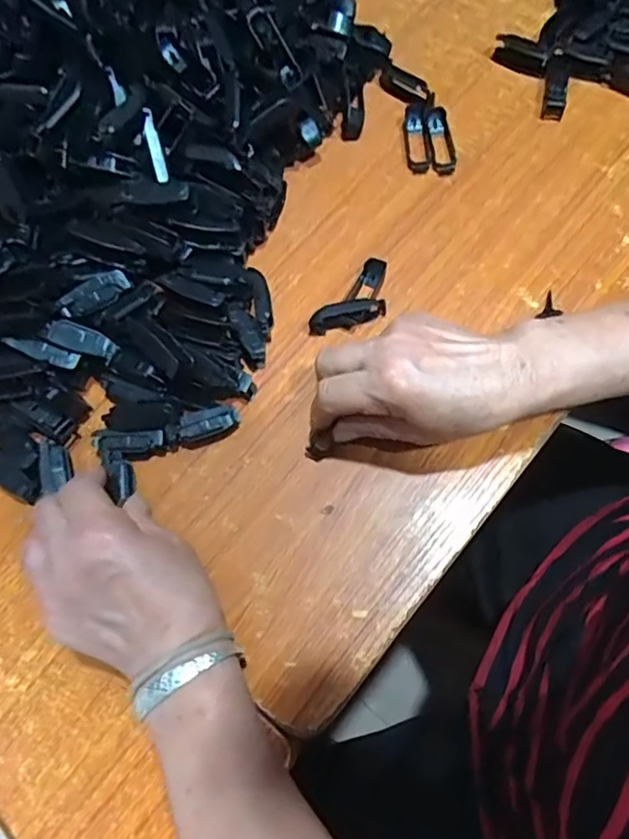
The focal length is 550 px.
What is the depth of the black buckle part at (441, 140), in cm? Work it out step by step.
Edges: (436, 105), (446, 176)
Actual size ≈ 5.7 cm
Size in the image = √((446 - 436)² + (176 - 105)²) = 72 px
Distance from the camera = focal length · actual size / size in the image = 550 · 5.7 / 72 = 43.5 cm
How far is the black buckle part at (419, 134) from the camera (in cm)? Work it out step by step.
Edges: (411, 104), (421, 174)
Actual size ≈ 5.7 cm
Size in the image = √((421 - 411)² + (174 - 104)²) = 71 px
Distance from the camera = focal length · actual size / size in the image = 550 · 5.7 / 71 = 44.2 cm
